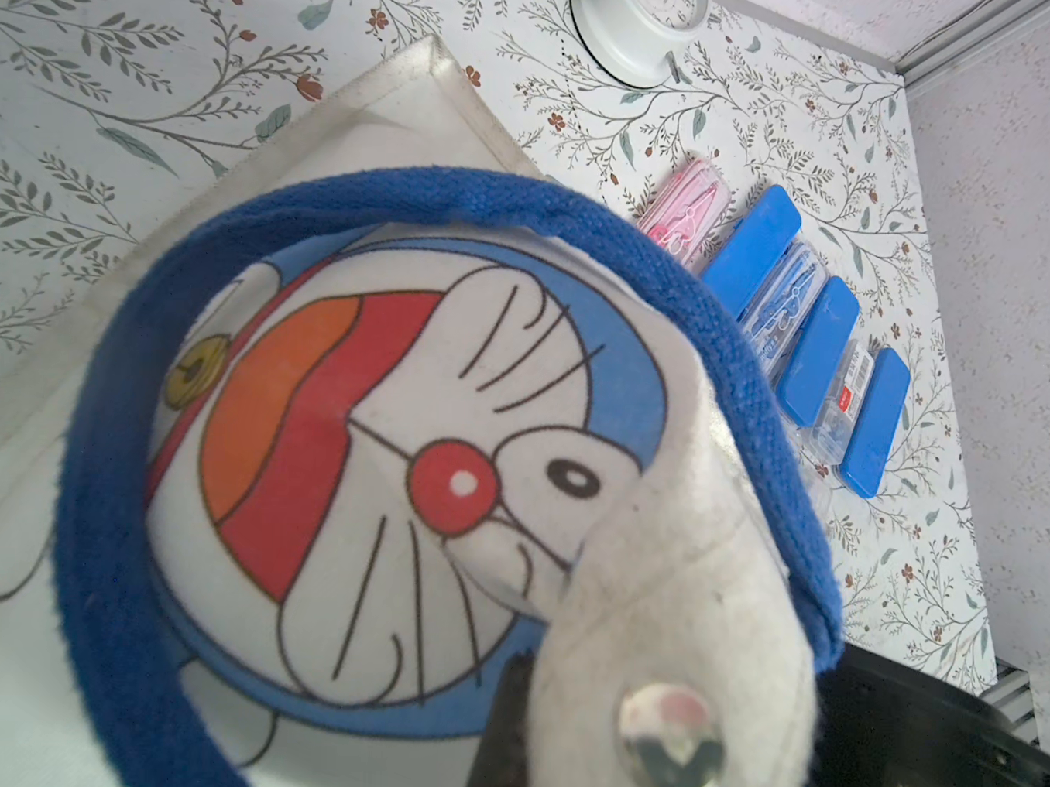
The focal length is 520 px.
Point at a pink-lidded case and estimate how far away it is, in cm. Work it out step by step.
Pixel: (690, 204)
Edges: (662, 189), (712, 225)
Size in pixels = √((712 - 662)² + (225 - 189)²) = 62 px
Real size ≈ 5.5 cm
Depth = focal length × real size / size in pixels = 520 × 5.5 / 62 = 46.1 cm
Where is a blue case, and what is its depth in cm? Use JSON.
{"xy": [871, 443], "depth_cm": 52.8}
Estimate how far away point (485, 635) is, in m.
0.101
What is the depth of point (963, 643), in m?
0.584
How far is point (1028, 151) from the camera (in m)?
0.618
